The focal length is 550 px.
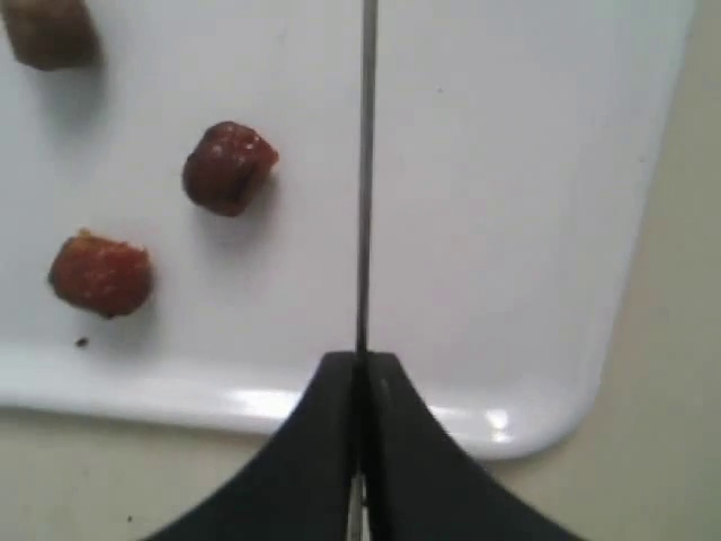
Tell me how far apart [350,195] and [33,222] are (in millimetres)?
94

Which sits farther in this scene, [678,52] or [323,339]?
[323,339]

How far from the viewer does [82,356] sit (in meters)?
0.176

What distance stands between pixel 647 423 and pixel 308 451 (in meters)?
0.147

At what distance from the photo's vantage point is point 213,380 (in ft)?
0.580

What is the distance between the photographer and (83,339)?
17.5cm

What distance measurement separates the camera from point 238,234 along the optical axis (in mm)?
165

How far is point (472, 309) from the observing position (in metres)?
0.170

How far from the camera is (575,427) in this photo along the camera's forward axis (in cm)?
18.1

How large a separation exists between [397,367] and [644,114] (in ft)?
0.333

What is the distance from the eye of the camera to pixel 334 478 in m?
0.071

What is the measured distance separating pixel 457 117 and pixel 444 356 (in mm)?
73

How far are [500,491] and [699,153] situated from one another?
0.428 feet

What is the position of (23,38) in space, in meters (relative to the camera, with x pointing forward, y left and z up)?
(0.140, 0.084, 0.051)

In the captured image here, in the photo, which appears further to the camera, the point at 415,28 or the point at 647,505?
the point at 647,505

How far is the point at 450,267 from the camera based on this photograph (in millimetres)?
167

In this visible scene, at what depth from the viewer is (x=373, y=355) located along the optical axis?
114mm

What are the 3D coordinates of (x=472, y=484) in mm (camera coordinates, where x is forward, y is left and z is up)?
(71, -15, -31)

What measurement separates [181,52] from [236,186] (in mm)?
40

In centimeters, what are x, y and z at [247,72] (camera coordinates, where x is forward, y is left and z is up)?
(15.2, 3.0, 4.7)
